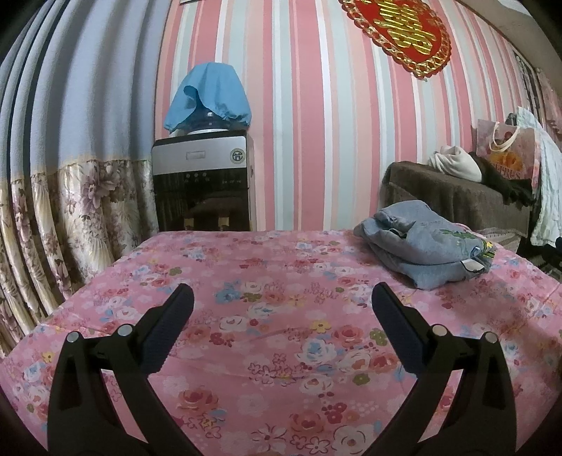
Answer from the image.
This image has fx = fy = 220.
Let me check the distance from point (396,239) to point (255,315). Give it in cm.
Straight-line distance, point (396,239) to point (255,315): 24.1 cm.
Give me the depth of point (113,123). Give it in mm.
The estimated depth of point (113,123) from the camera is 533 mm.
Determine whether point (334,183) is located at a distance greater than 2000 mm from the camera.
no
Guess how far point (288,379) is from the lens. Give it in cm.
In camera coordinates, point (288,379) has a depth of 16.4 cm.
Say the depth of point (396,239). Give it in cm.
Point (396,239) appears at a camera distance of 31.1 cm.
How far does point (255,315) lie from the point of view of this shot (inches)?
Point (255,315) lies at roughly 10.3 in from the camera.
